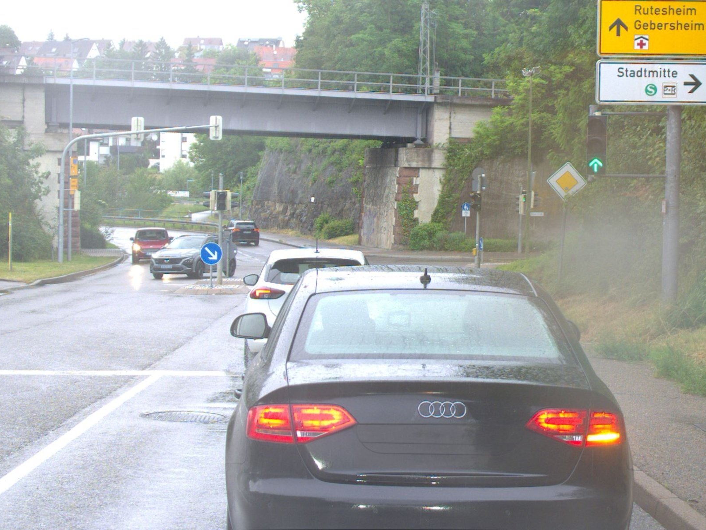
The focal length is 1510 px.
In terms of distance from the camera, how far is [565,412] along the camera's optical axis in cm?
576

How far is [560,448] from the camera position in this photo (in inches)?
230

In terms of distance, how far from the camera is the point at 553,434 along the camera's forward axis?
5.83m

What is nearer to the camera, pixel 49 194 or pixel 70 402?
pixel 70 402

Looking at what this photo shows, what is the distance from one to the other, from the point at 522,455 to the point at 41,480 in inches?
187

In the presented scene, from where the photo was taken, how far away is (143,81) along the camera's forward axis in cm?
7638

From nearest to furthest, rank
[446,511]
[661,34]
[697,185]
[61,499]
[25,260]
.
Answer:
[446,511]
[61,499]
[661,34]
[697,185]
[25,260]

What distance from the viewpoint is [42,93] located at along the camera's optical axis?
248 feet

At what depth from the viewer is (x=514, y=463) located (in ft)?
19.1

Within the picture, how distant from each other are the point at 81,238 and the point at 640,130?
49.3 meters

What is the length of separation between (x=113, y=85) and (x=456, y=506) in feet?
240

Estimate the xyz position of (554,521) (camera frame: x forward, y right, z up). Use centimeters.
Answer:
(575, 77, -97)

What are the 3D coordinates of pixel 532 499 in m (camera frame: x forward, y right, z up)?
(5.77, 0.69, -0.89)

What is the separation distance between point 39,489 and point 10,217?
55621 millimetres

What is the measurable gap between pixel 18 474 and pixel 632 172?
18.7m

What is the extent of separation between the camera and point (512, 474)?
585 cm

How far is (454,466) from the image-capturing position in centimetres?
577

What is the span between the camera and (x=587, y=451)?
19.0 ft

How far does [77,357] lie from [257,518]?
14239 mm

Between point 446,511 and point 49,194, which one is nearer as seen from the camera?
point 446,511

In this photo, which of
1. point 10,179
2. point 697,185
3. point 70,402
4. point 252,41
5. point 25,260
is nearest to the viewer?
point 70,402

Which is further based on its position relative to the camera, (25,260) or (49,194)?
(49,194)

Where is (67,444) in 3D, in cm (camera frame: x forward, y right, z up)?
(1117, -210, -132)
